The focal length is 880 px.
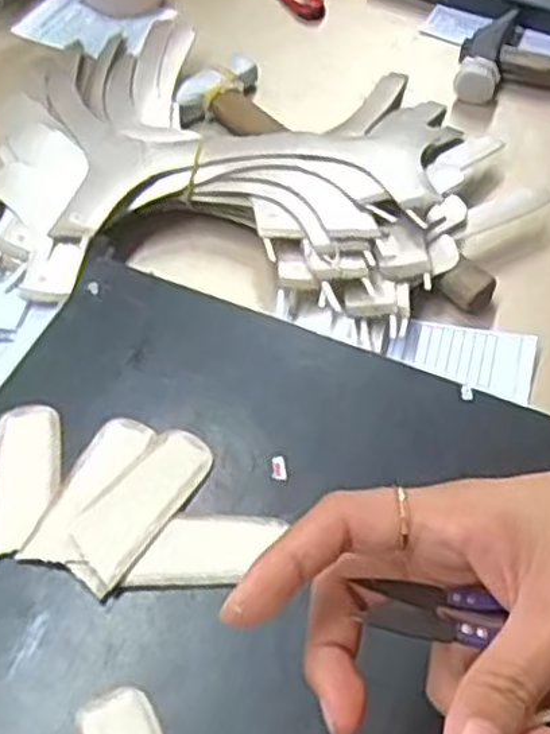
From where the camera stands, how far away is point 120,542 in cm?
39.0

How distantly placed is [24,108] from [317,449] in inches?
11.47

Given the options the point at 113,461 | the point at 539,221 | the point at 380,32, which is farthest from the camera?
the point at 380,32

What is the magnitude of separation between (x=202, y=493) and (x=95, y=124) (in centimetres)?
25.1

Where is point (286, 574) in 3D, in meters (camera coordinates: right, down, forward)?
(0.004, 0.059, 0.262)

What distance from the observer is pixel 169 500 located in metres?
0.402

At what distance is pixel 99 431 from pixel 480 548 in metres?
0.215

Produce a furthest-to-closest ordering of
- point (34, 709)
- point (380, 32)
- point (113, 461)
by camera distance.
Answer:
point (380, 32) > point (113, 461) > point (34, 709)

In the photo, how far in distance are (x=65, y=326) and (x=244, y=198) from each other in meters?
0.119

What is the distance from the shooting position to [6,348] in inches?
19.00

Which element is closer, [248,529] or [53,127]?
[248,529]

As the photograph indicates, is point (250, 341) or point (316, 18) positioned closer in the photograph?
point (250, 341)

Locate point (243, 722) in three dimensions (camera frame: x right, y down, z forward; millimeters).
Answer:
(-10, 133, 352)

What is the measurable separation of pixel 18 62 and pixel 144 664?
1.401 feet

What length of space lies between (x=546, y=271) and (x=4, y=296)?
305 mm

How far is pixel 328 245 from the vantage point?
0.461 meters

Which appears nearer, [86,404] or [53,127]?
[86,404]

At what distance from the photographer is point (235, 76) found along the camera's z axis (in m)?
0.571

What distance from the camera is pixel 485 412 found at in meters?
0.425

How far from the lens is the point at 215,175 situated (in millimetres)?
501

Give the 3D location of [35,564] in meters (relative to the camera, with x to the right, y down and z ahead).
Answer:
(-0.098, 0.081, 0.394)

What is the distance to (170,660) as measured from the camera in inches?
14.53

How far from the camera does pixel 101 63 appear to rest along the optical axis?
611 mm
